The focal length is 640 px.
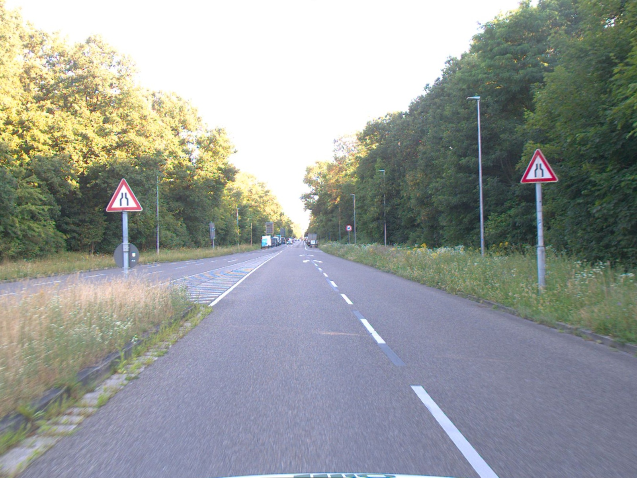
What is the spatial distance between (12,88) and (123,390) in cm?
4559

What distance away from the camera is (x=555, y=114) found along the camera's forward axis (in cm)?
2534

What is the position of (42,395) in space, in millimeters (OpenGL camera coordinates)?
(-2407, -1302, -5592)

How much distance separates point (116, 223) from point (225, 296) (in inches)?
1866

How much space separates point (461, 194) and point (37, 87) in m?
38.8

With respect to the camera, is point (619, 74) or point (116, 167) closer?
point (619, 74)

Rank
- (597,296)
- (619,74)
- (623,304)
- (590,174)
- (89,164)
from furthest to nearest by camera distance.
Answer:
1. (89,164)
2. (590,174)
3. (619,74)
4. (597,296)
5. (623,304)

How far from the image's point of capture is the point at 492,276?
735 inches

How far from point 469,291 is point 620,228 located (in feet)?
18.9

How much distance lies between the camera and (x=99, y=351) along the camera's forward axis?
24.1ft

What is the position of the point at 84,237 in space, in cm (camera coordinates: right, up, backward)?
(-2086, 11, -5703)

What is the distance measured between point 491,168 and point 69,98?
1404 inches

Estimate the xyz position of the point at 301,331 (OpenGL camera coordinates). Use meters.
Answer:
(-0.28, -1.49, -10.86)

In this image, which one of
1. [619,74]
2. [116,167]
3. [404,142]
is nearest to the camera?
[619,74]

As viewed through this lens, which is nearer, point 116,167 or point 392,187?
point 116,167

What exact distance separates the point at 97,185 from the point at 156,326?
50.4 metres

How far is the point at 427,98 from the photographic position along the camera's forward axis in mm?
54242

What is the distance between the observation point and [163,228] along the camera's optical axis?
228ft

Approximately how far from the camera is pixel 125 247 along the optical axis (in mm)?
66131

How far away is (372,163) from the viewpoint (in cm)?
7440

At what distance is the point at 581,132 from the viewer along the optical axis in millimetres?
20614

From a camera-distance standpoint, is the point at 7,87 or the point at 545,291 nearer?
the point at 545,291

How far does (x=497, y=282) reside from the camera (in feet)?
54.8
